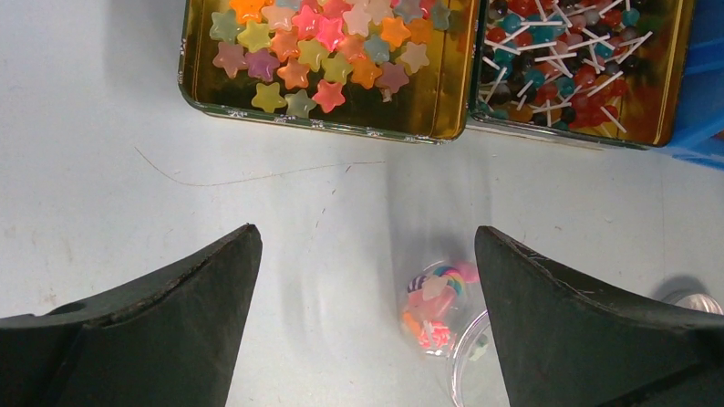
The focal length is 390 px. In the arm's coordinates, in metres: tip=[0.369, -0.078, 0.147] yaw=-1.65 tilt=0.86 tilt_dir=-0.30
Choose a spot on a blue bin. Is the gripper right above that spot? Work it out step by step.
Blue bin: at (718, 82)
Going straight down, the gripper lands at: (318, 204)
Offset right in the picture ≈ 0.273 m
Offset up in the picture ≈ 0.085 m
Picture right, in the arm's axes = (cos(yaw), sin(yaw)) = (cos(-1.65), sin(-1.65)) = (-0.079, -0.997)
Picture up, in the arm's axes = (-sin(yaw), cos(yaw)) = (0.997, -0.079)
Move = offset right × picture right + offset up × picture up = 0.273 × (-0.079, -0.997) + 0.085 × (0.997, -0.079) = (0.063, -0.279) m
Target = tip + move = (0.369, -0.078) + (0.063, -0.279) = (0.432, -0.357) m
Length of the move = √(0.063² + (-0.279)²) = 0.286 m
Lined up (within 0.02 m)? 0.286 ≥ 0.02, so no
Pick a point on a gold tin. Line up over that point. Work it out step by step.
Gold tin: at (422, 117)
Going straight down, the gripper lands at: (318, 204)
Offset right in the picture ≈ 0.078 m
Offset up in the picture ≈ 0.063 m
Picture right, in the arm's axes = (cos(yaw), sin(yaw)) = (cos(-1.65), sin(-1.65)) = (-0.079, -0.997)
Picture up, in the arm's axes = (-sin(yaw), cos(yaw)) = (0.997, -0.079)
Move = offset right × picture right + offset up × picture up = 0.078 × (-0.079, -0.997) + 0.063 × (0.997, -0.079) = (0.057, -0.083) m
Target = tip + move = (0.369, -0.078) + (0.057, -0.083) = (0.426, -0.161) m
Length of the move = √(0.057² + (-0.083)²) = 0.101 m
Lined up before moving (within 0.02 m)? 0.101 ≥ 0.02, so no
